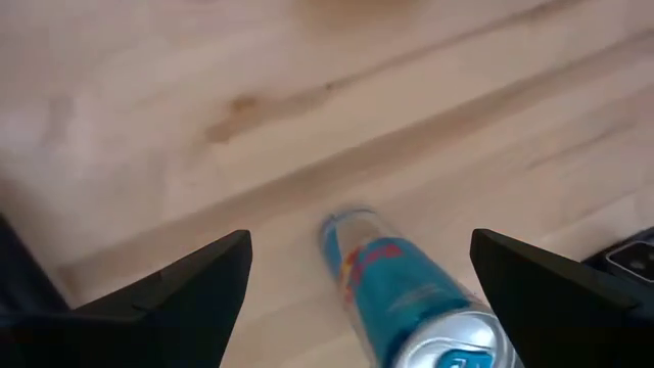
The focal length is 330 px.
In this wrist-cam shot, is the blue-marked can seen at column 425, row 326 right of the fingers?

Yep

